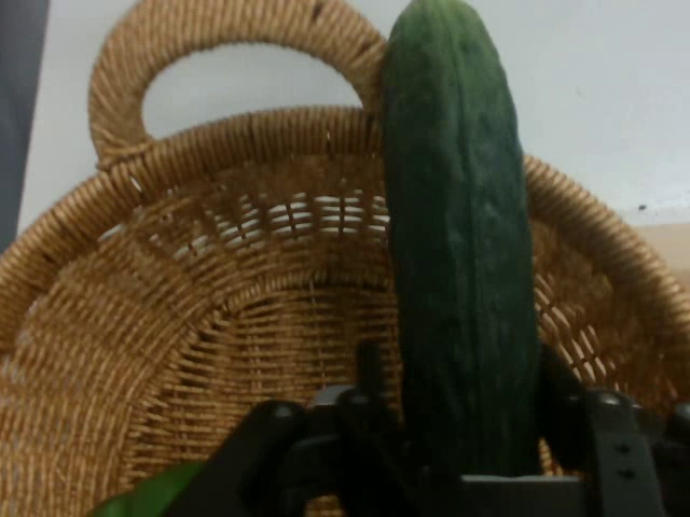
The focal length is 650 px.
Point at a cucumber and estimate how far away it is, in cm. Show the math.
Pixel: (456, 191)
Edges: (390, 243), (530, 232)
Size in the image = sqrt((530 - 390)^2 + (243 - 232)^2) = 140 px
Actual size ≈ 3.3 cm
Distance from the camera = focal length * actual size / size in the image = 650 * 3.3 / 140 = 15.3 cm
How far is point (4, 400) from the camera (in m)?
0.239
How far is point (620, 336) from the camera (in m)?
0.221
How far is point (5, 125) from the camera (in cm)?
36.8
